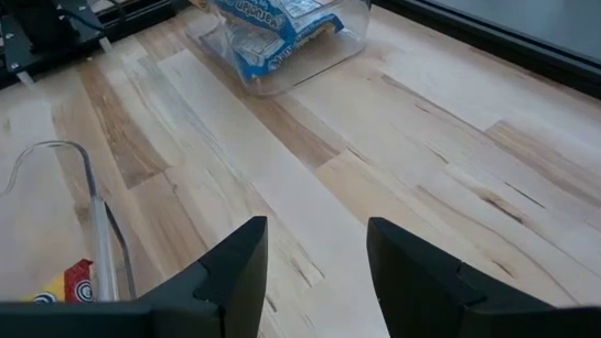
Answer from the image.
> I'm checking: pixel (75, 173) further than 0.4 m from the camera?
No.
> Give the depth of pixel (260, 244) relative to the camera. Report lengths in metres. Leave out the unit.
0.088
> Work out how far pixel (501, 250) is from the camera's viewpoint. Report lengths in metres. Leave out the unit.
0.221
> So which is further, pixel (476, 37) or pixel (432, 185)?
pixel (476, 37)
